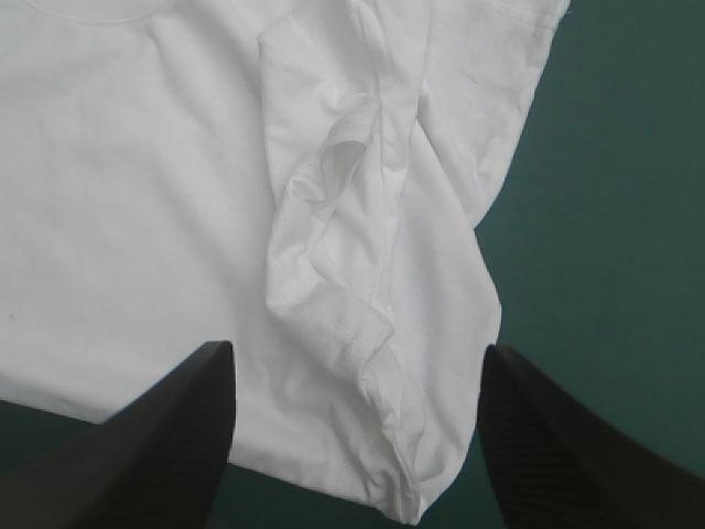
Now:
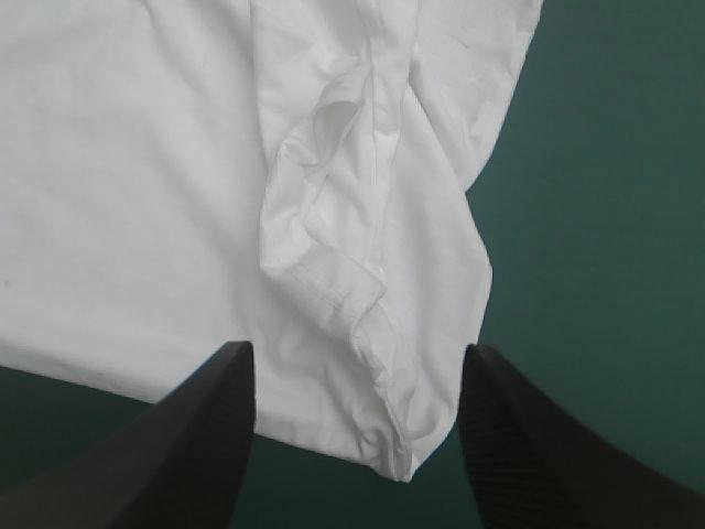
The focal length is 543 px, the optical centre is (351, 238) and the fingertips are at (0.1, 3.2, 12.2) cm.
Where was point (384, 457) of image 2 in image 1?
[392, 501]
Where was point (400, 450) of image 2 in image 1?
[408, 493]
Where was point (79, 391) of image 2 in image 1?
[82, 427]
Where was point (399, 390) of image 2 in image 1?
[407, 432]
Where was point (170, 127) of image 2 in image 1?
[177, 161]
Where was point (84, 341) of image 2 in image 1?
[86, 376]
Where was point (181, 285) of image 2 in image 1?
[186, 321]
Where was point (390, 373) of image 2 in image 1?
[398, 415]
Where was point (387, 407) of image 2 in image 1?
[395, 449]
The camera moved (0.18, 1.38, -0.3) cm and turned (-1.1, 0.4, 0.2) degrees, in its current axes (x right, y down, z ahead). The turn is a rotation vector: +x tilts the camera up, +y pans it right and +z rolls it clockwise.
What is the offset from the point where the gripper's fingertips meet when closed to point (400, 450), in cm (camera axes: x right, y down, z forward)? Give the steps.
Match in image 1: (408, 493)
Lens distortion: small
With the camera's turn undone = (408, 493) rotated by (1.1, -0.4, -0.2) degrees = (405, 480)
Parallax in y = 480 - 450 = 30 px
Pixels from centre = 480 - 238 = 242 px
Depth = (focal length * move down - pixels from centre * move ahead) / parallax = (543 * 1.38 - 242 * (-0.3)) / 30 = (749.34 - (-72.6)) / 30 = 821.94 / 30 = 27.4 cm
Right of the camera = (x - centre x) * depth / focal length = (400 - 351) * 27.4 / 543 = 2.5 cm
Down from the camera = (y - centre y) * depth / focal length = (450 - 238) * 27.4 / 543 = 10.7 cm
Offset = (right, down, depth) - fingertips = (2.5, 10.7, 27.4) - (0.1, 3.2, 12.2) = (2.4, 7.5, 15.2) cm
Between the fingers? no
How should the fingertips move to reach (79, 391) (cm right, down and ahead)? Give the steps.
Match in image 1: (82, 427)
Lens distortion: small
With the camera's turn undone = (82, 427) rotated by (1.1, -0.4, -0.2) degrees = (80, 417)
Parallax in y = 417 - 391 = 26 px
Pixels from centre = 417 - 238 = 179 px
Depth = (focal length * move down - pixels from centre * move ahead) / parallax = (543 * 1.38 - 179 * (-0.3)) / 26 = (749.34 - (-53.7)) / 26 = 803.04 / 26 = 30.9 cm
Right of the camera: about -15.3 cm
Down from the camera: about 8.6 cm
Offset = (right, down, depth) - fingertips = (-15.3, 8.6, 30.9) - (0.1, 3.2, 12.2) = (-15.4, 5.4, 18.7) cm
Between the fingers? no
